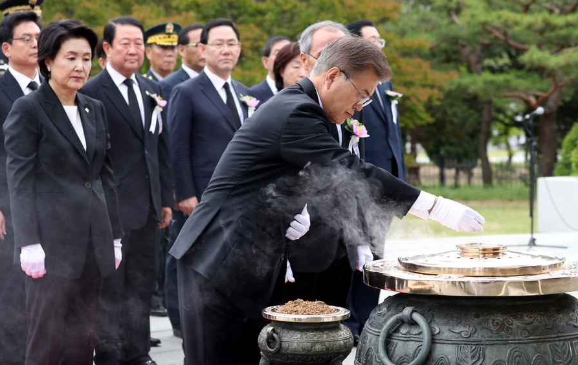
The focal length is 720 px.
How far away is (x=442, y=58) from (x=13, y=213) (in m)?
18.9

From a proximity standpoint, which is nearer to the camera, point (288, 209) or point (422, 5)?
point (288, 209)

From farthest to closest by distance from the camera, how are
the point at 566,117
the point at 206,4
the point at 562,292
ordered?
1. the point at 566,117
2. the point at 206,4
3. the point at 562,292

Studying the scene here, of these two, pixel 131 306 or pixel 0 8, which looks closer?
pixel 131 306

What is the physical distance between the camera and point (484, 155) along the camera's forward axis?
22642 mm

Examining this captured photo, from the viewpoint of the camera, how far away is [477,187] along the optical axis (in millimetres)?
21978

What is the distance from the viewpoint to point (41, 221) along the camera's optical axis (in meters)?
3.28

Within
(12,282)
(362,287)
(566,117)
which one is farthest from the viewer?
(566,117)

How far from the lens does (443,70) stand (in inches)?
812

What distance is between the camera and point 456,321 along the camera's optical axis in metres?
2.42

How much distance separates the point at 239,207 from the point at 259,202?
7 centimetres

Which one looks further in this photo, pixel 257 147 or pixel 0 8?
pixel 0 8

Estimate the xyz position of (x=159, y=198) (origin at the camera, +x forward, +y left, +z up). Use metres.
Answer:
(4.41, 0.79, -0.10)

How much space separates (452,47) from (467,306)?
19.1 m

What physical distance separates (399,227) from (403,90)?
7.01m

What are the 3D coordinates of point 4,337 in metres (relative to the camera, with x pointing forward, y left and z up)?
(3.86, 1.52, -0.83)

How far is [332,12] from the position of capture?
13.3 metres

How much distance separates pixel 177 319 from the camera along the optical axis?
4.88 meters

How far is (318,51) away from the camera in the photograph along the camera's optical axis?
12.2ft

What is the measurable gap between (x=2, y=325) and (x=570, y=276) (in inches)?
115

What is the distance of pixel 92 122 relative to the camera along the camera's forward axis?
3.54 meters

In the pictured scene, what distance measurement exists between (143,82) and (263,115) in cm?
224

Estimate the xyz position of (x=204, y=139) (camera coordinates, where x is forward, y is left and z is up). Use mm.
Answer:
(4641, 543, 276)
